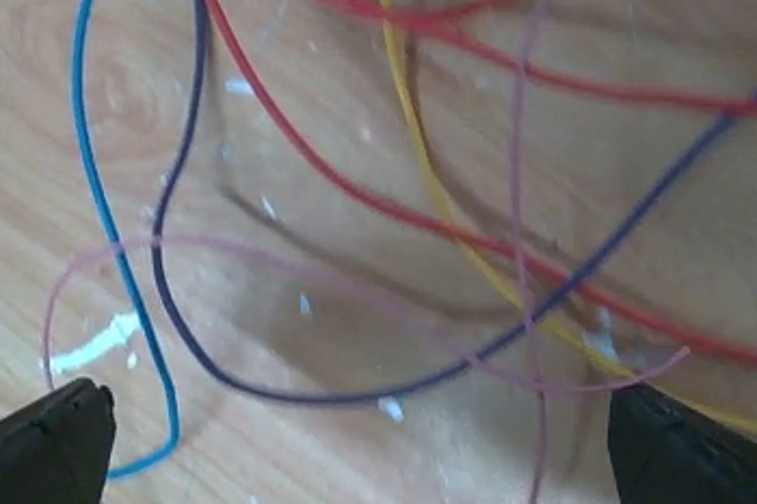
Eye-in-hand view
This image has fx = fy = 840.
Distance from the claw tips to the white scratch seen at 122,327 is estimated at 6.2cm.
